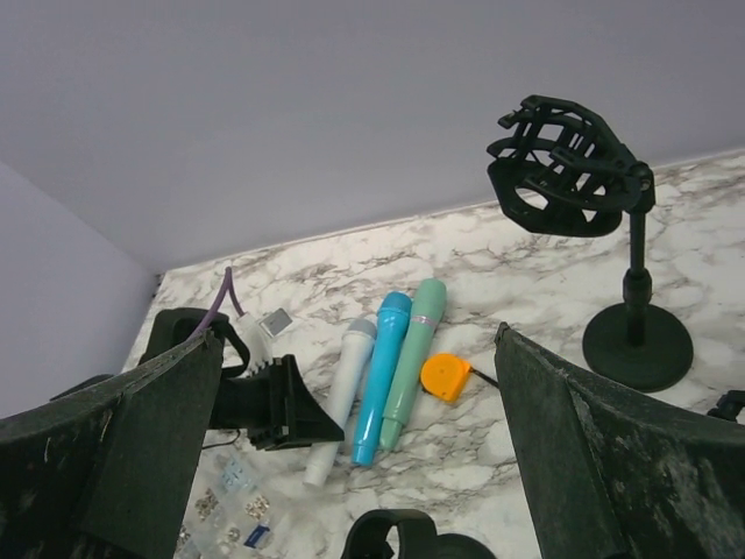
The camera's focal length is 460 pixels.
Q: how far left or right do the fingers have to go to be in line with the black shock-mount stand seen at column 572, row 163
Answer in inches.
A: right by 4.9
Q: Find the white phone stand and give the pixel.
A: not in view
